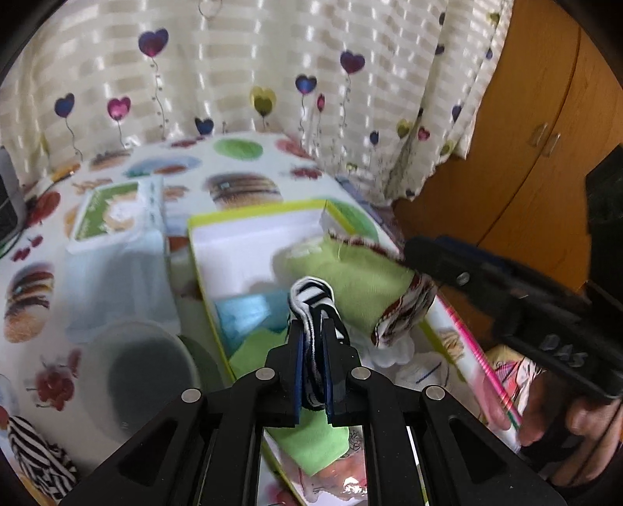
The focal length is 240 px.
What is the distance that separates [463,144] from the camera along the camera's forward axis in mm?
645

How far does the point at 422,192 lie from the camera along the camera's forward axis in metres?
0.852

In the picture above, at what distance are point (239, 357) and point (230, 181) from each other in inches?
9.91

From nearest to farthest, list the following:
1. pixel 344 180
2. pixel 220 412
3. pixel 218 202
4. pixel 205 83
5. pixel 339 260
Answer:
pixel 220 412, pixel 339 260, pixel 218 202, pixel 205 83, pixel 344 180

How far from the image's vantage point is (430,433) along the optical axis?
1.94 inches

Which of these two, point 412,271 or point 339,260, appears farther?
point 339,260

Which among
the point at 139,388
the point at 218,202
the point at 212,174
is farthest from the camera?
the point at 212,174

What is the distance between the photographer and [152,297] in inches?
4.94

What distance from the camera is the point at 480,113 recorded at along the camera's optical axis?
55.2 cm

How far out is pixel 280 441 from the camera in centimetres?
9.8

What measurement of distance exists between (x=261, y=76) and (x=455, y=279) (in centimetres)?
52.3

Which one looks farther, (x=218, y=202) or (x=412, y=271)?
(x=218, y=202)

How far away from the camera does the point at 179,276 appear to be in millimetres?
188

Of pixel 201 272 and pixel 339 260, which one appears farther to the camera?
pixel 201 272

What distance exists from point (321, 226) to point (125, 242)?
0.678 ft

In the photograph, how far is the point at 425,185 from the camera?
832 mm

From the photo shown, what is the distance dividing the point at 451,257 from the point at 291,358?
85mm

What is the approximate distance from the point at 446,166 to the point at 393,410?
3.046 feet

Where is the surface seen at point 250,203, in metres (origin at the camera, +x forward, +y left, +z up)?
(0.280, 0.073, 0.075)

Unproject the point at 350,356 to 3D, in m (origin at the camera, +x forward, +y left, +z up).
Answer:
(0.088, -0.015, -0.036)

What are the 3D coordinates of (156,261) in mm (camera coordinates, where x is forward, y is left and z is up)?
(131, 98, 2)

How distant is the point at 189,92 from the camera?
1.097 feet

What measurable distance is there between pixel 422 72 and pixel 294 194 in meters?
0.615
